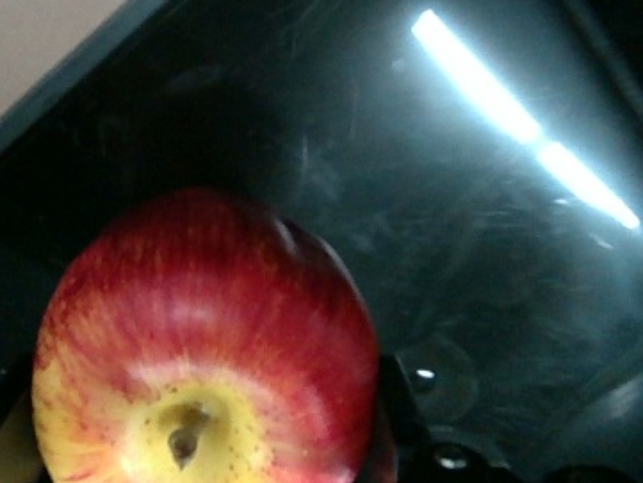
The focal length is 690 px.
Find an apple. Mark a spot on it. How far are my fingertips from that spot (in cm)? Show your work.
Where the fingertips would meet: at (208, 413), depth ≈ 16.4 cm
Apple: at (203, 375), depth ≈ 12.5 cm
Forward = object depth − fingertip depth = 12.5 − 16.4 = -3.9 cm
Right of the fingertips ≈ 0.2 cm
Down from the fingertips ≈ -2.2 cm
Distance = √(forward² + right² + down²) = √((-3.9)² + 0.2² + (-2.2)²) = 4.5 cm
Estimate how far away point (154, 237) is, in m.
0.137
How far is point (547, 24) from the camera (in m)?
0.195
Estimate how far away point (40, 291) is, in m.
0.220
